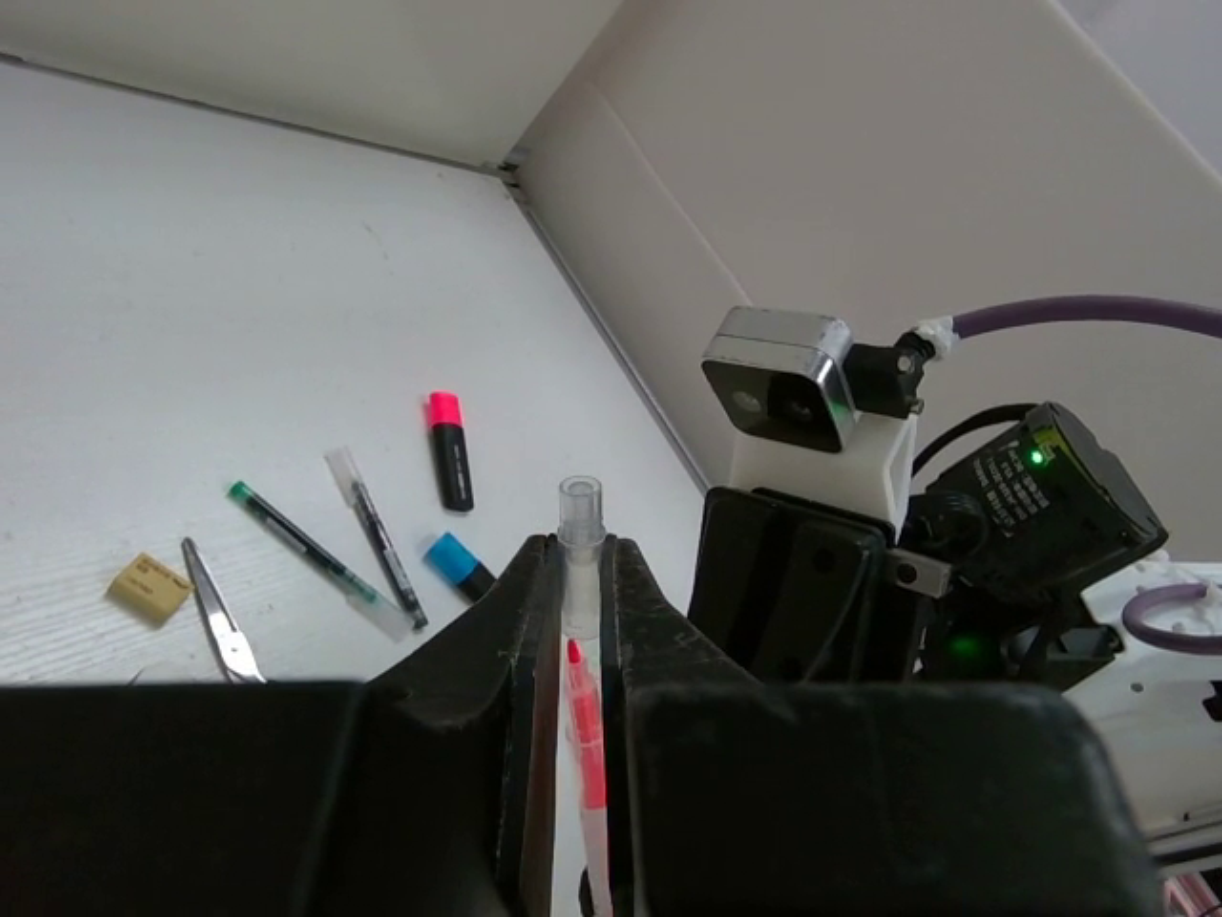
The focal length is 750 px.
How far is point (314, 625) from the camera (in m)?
0.448
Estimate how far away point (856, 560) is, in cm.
21.0
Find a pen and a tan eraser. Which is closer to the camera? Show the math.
Pen: at (340, 463), depth: about 52.6 cm
Tan eraser: at (146, 587), depth: about 38.4 cm
Comparison: 38.4 < 52.6
Closer: tan eraser
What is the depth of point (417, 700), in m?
0.071
